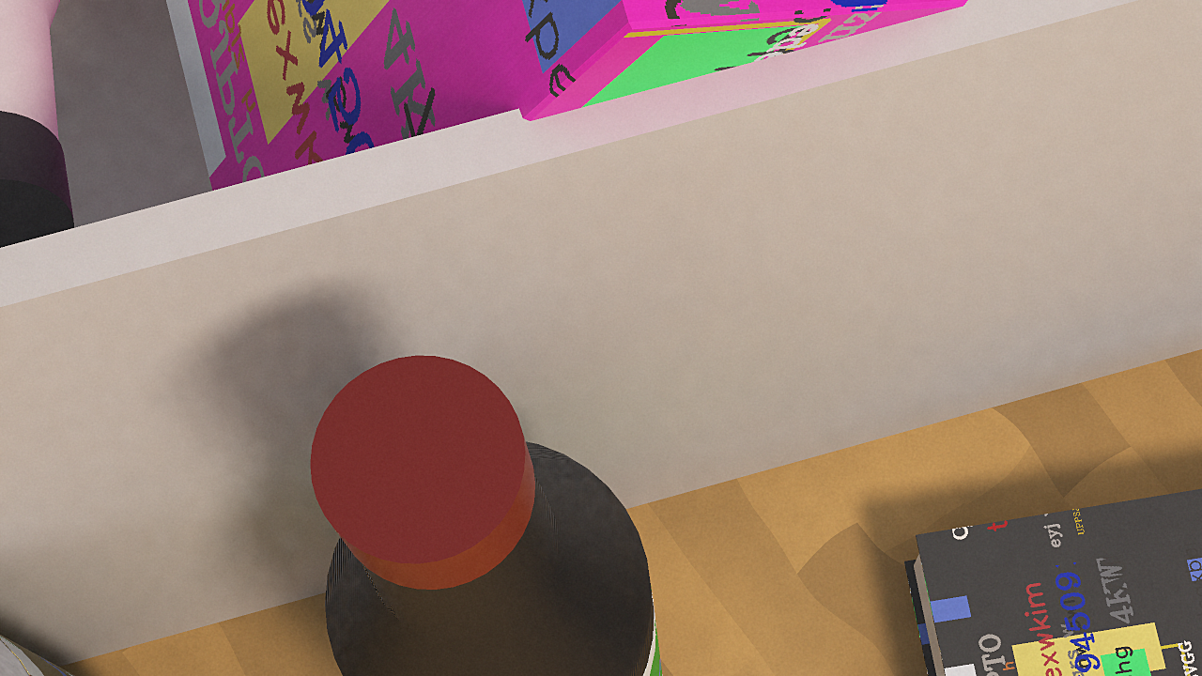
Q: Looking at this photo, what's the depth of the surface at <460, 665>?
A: 324 mm.
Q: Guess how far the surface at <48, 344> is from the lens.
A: 313 mm.
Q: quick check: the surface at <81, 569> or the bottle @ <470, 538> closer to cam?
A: The bottle @ <470, 538>.
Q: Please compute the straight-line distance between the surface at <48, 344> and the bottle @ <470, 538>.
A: 87 mm.
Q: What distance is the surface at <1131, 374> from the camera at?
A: 512 mm.
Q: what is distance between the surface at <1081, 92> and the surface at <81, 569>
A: 236 mm.
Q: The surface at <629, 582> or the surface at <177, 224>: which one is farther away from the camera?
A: The surface at <629, 582>.
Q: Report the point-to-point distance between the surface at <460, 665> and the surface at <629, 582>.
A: 40 mm.
